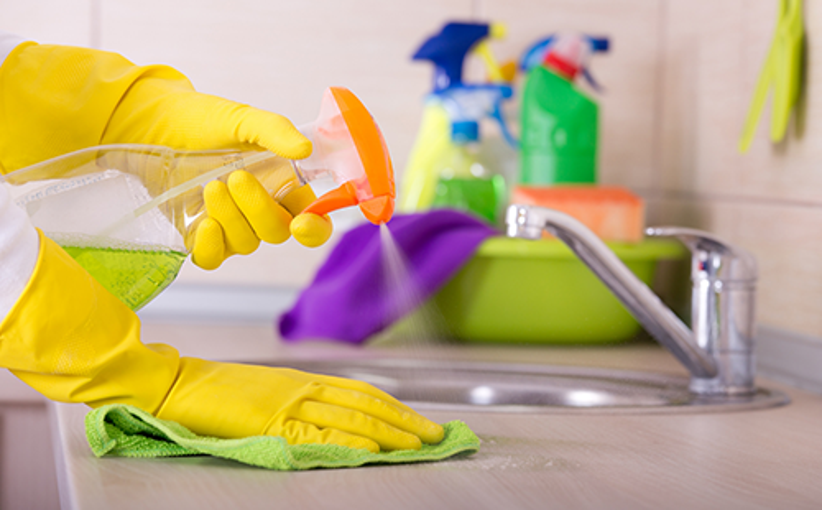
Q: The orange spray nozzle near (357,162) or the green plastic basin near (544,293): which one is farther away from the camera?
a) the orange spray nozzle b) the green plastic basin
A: b)
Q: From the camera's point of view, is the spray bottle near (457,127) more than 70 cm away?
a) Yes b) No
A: a)
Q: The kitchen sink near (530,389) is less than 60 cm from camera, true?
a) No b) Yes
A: a)
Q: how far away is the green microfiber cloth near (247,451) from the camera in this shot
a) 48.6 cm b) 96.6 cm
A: b)
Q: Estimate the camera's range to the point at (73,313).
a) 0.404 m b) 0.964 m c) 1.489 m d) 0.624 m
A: b)
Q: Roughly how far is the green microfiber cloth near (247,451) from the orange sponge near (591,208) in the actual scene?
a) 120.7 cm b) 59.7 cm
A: b)
